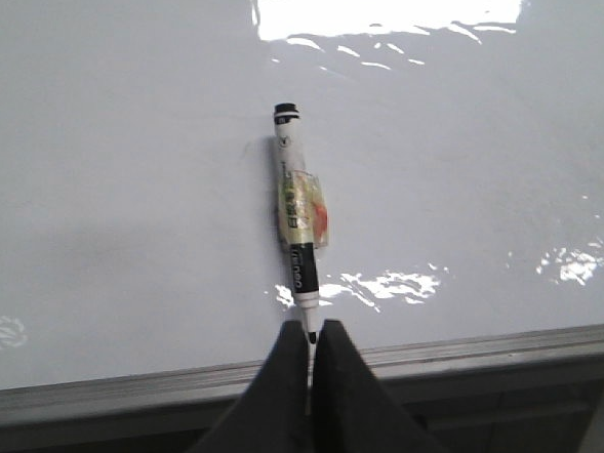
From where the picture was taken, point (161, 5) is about 307 millimetres away.
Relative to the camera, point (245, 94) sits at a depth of 309 millimetres.
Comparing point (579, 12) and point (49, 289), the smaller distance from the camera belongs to point (49, 289).
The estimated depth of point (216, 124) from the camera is 306 millimetres.
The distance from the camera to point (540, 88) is 332 millimetres.
